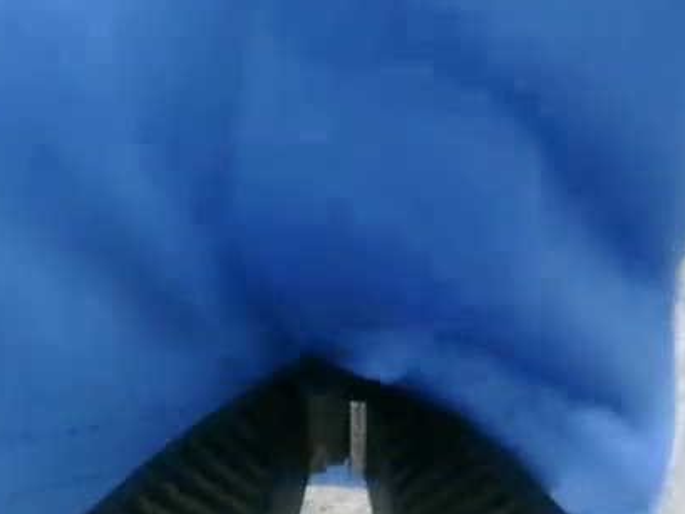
Taking depth into account, the spot at 163,251 and the spot at 362,200 are 3 cm apart.
The spot at 396,158 and the spot at 265,397 are 4 cm apart.
In camera coordinates, the spot at 362,200 has a depth of 12 cm.
The actual distance between the spot at 437,488 and the spot at 111,195 is close to 7 cm.
The spot at 377,451 sits 11 cm from the camera.
